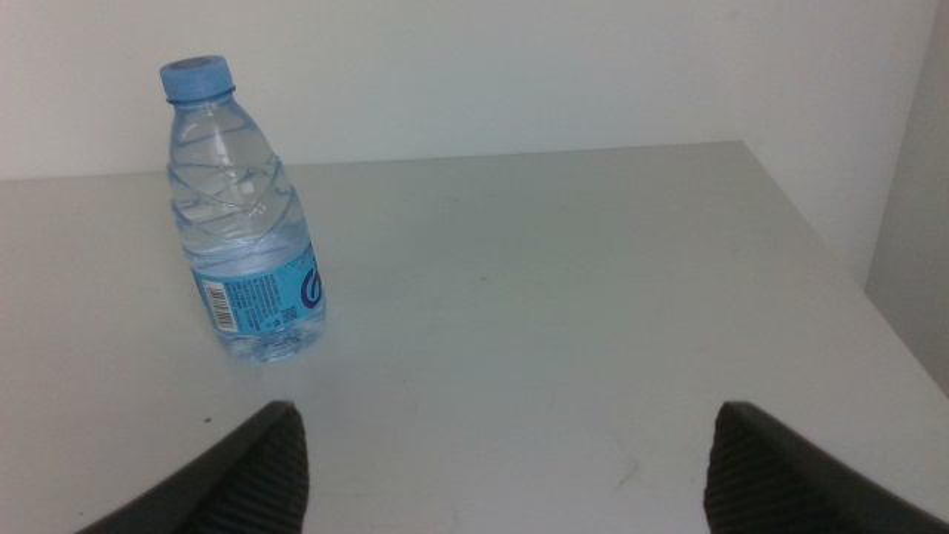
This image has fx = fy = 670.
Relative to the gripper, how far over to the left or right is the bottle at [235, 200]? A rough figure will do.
13 centimetres to the left.
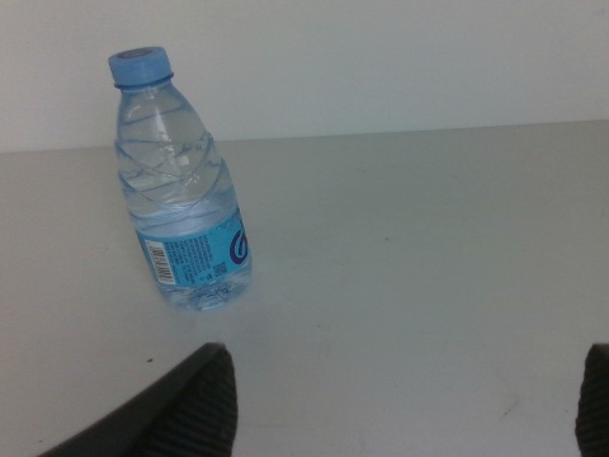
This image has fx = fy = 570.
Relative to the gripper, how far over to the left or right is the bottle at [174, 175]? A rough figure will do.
13 centimetres to the left.
